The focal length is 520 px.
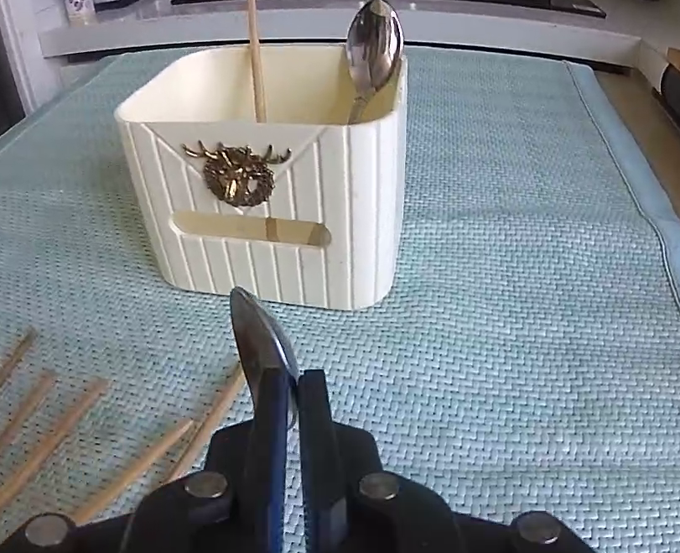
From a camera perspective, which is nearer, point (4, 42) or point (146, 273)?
point (146, 273)

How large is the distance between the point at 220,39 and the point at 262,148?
594 mm

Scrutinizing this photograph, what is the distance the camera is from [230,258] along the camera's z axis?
0.999ft

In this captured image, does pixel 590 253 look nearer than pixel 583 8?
Yes

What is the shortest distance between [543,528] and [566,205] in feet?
1.239

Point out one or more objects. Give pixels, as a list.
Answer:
- steel spoon (258, 336)

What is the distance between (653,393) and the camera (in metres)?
0.258

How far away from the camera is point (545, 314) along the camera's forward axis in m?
0.313

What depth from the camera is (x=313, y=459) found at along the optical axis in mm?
92

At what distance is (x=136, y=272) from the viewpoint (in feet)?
1.169

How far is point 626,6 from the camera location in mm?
775

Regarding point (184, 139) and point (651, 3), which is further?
point (651, 3)

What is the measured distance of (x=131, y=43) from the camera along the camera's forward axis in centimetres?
76.2

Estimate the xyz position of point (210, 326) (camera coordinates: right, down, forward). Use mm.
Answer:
(-78, 31, 307)

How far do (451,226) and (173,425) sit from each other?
9.43 inches

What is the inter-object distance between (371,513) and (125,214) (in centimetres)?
39.0

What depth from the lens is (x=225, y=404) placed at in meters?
0.264

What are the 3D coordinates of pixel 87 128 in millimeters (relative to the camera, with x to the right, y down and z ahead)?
(-303, -177, 550)
